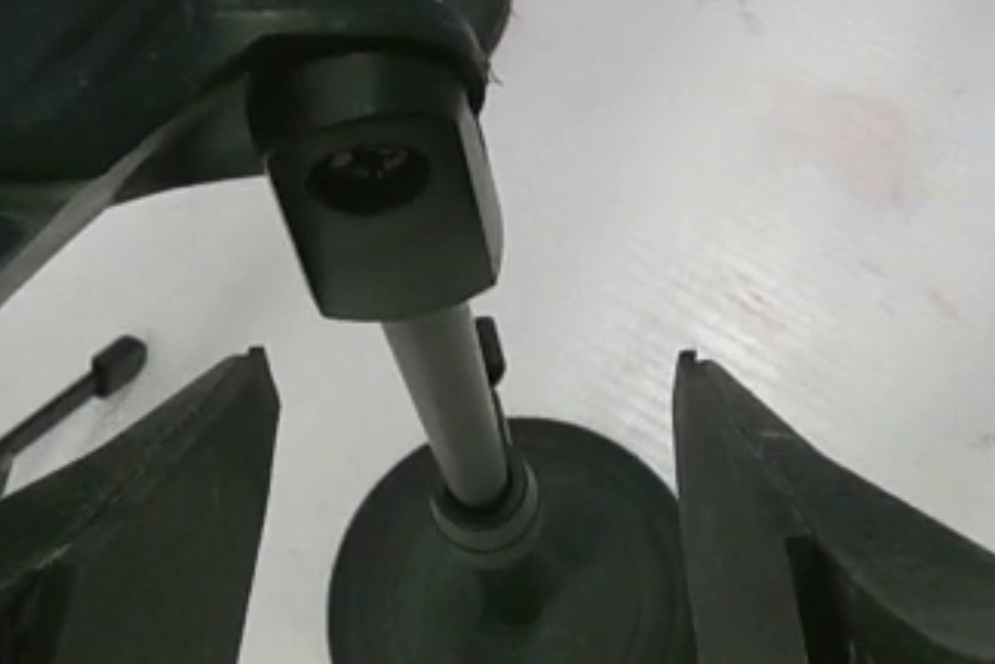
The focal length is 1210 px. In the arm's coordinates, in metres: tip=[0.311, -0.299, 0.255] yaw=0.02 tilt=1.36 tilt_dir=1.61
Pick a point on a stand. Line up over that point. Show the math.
Stand: at (511, 640)
Going straight down, the gripper lands at: (472, 390)
Gap right in the picture ~ -0.012 m, after correcting for the viewing angle (in raw pixels, the point is right of the landing spot)
Gap up in the picture ~ 0.007 m, after correcting for the viewing angle (in raw pixels, the point is below the landing spot)
Picture right, in the arm's axes = (cos(yaw), sin(yaw)) = (cos(0.02), sin(0.02)) = (1.000, 0.020)
Picture up, in the arm's axes = (-sin(yaw), cos(yaw)) = (-0.020, 1.000)
Move = gap right * picture right + gap up * picture up = -0.012 * (1.000, 0.020) + 0.007 * (-0.020, 1.000) = (-0.012, 0.007) m
Target = tip + move = (0.311, -0.299) + (-0.012, 0.007) = (0.299, -0.292) m
Distance to move = sqrt((-0.012)**2 + 0.007**2) = 0.014 m
Lined up already (within 0.02 m)? 0.014 < 0.02, so yes
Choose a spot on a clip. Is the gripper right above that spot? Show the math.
Clip: at (133, 56)
Going straight down, the gripper lands at: (472, 390)
Gap right in the picture ~ -0.026 m
Gap up in the picture ~ 0.012 m
Picture right, in the arm's axes = (cos(yaw), sin(yaw)) = (cos(0.02), sin(0.02)) = (1.000, 0.020)
Picture up, in the arm's axes = (-sin(yaw), cos(yaw)) = (-0.020, 1.000)
Move = gap right * picture right + gap up * picture up = -0.026 * (1.000, 0.020) + 0.012 * (-0.020, 1.000) = (-0.026, 0.011) m
Target = tip + move = (0.311, -0.299) + (-0.026, 0.011) = (0.285, -0.288) m
Distance to move = sqrt((-0.026)**2 + 0.011**2) = 0.028 m
Lined up (within 0.02 m)? 0.028 >= 0.02, so no
